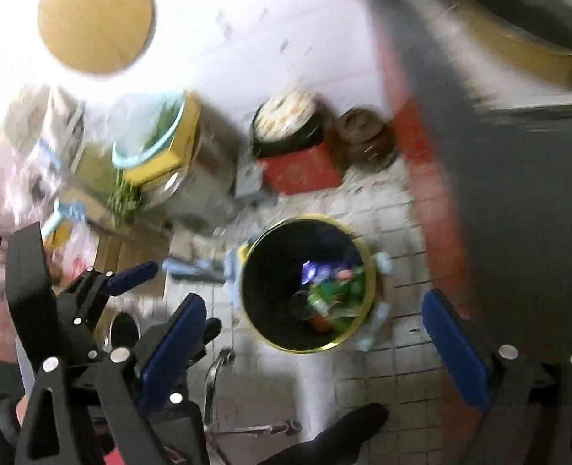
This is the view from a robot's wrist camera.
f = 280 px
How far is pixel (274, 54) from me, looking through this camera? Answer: 785 mm
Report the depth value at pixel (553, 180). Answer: 132 mm
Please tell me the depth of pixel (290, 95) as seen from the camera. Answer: 863 mm
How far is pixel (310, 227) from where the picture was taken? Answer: 538 mm
